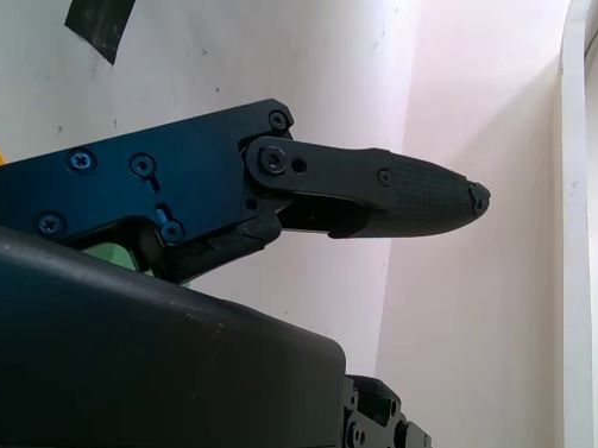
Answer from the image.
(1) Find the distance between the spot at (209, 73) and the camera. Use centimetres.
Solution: Close to 30.6 cm.
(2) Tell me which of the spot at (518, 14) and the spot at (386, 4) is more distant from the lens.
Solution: The spot at (518, 14), I'd say.
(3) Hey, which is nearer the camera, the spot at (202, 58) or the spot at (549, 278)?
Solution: I'd say the spot at (202, 58).
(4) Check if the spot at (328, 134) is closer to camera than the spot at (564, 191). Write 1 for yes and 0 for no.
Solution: 1
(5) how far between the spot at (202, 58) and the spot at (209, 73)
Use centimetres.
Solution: Straight line: 1.0 cm.
